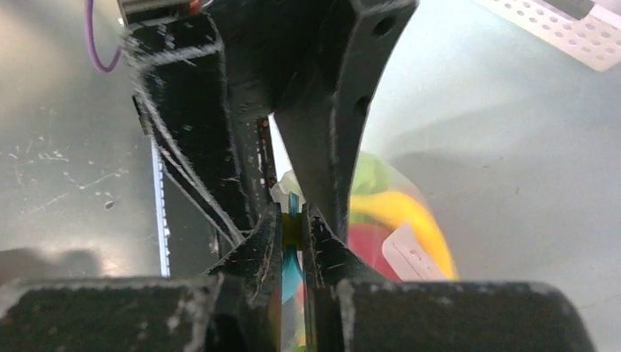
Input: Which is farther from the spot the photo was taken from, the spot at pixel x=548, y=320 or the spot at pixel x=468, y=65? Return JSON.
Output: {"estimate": "spot at pixel x=468, y=65"}
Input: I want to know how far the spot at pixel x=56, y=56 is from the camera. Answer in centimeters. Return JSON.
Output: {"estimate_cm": 48.1}
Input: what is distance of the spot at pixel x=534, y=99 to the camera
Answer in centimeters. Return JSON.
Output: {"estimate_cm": 40.4}
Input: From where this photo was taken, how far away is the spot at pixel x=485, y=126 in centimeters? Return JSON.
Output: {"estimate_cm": 40.5}
